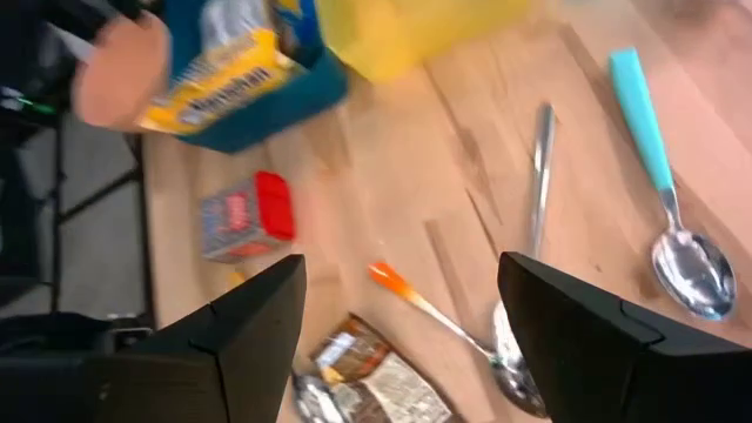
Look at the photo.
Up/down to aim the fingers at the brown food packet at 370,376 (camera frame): Down.
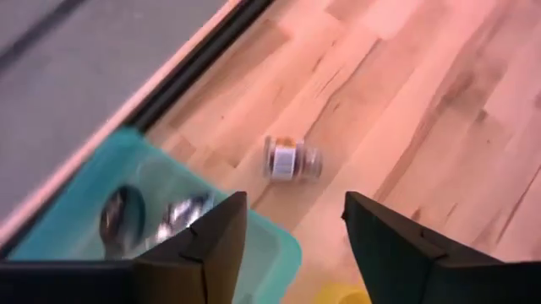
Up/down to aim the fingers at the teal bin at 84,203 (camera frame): Down.
